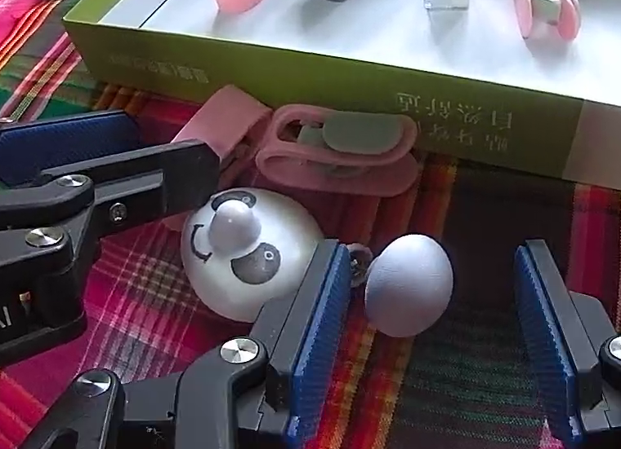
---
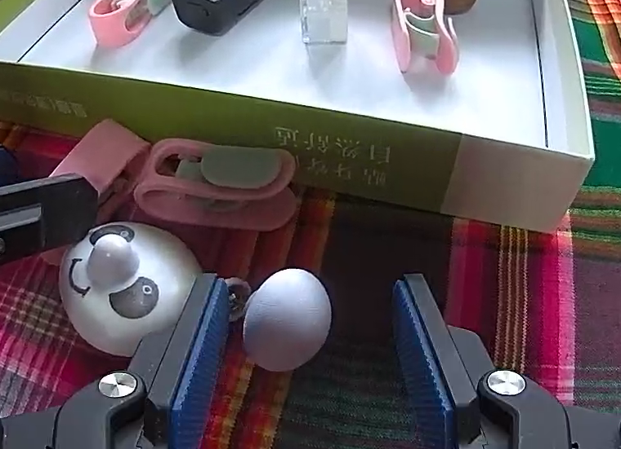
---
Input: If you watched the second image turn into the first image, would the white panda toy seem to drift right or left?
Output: Right
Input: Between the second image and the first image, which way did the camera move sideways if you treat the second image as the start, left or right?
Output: Left
